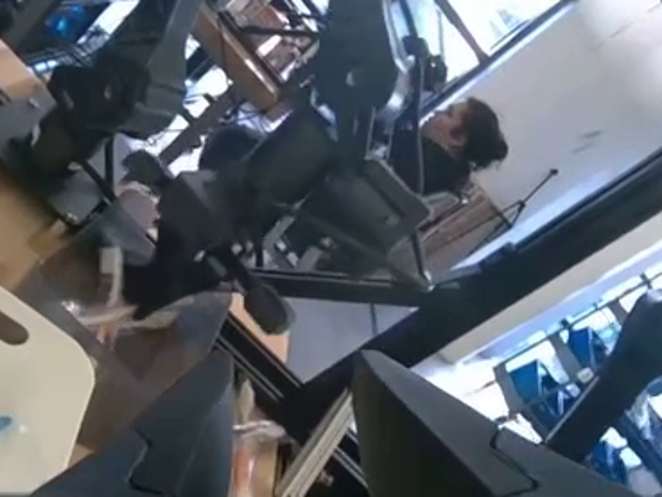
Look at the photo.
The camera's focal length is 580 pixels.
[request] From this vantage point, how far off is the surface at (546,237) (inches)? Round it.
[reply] About 21 inches.
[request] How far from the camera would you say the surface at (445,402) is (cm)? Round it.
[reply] About 8 centimetres.
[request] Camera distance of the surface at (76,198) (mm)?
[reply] About 516 millimetres.
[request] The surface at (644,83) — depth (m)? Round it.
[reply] About 4.06 metres.
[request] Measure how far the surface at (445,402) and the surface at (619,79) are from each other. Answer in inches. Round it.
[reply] About 178 inches.
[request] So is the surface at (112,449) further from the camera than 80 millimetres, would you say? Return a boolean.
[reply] False
